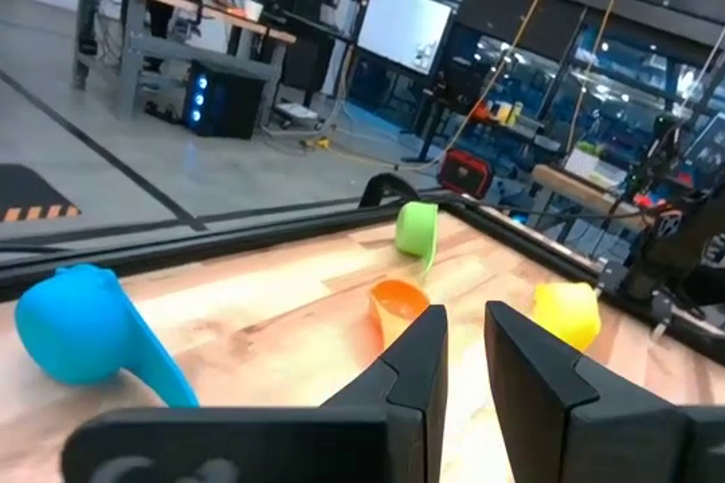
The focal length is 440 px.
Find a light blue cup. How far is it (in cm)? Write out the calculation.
Position in the image: (87, 336)
Edge pixels: (62, 382), (145, 324)
Size in pixels = sqrt((145 - 62)^2 + (382 - 324)^2) = 101 px
Physical size ≈ 5.2 cm
Depth = focal length * physical size / size in pixels = 440 * 5.2 / 101 = 22.7 cm
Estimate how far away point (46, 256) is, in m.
0.307
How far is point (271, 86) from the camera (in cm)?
365.6
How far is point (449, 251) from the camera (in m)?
0.649
